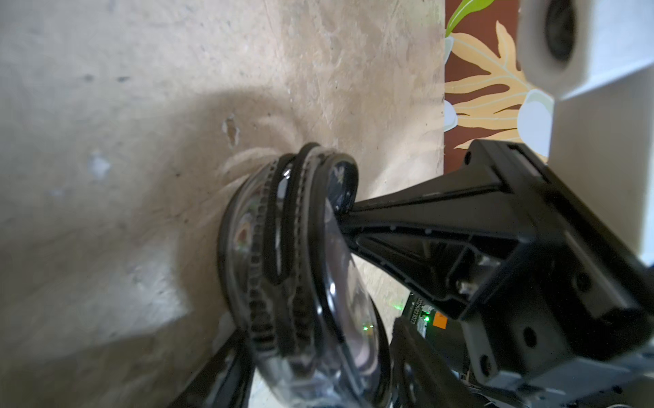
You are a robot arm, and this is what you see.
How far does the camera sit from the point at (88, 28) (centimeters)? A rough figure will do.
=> 5
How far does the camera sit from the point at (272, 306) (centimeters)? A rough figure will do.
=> 7
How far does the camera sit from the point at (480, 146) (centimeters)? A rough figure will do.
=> 12
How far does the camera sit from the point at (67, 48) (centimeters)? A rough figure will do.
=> 5
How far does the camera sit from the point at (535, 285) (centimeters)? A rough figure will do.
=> 9
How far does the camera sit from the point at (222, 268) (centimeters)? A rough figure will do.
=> 8
